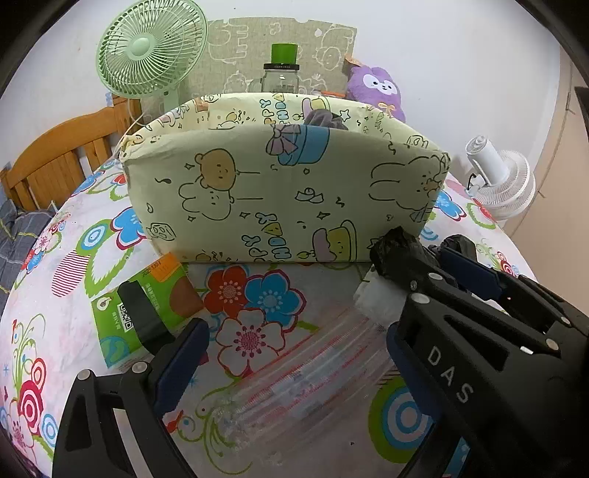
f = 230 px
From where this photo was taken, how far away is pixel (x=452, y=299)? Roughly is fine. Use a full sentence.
From the lens, pixel (x=452, y=299) is about 7 cm away.
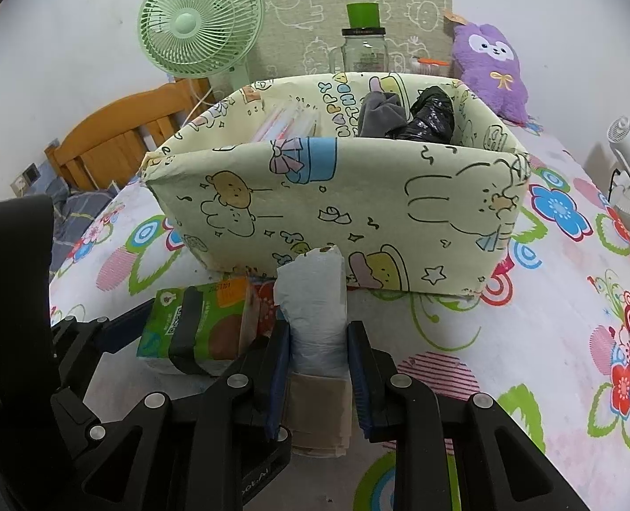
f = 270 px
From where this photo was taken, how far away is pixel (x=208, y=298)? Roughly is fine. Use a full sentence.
From the lens, pixel (x=208, y=298) is about 15 cm away.
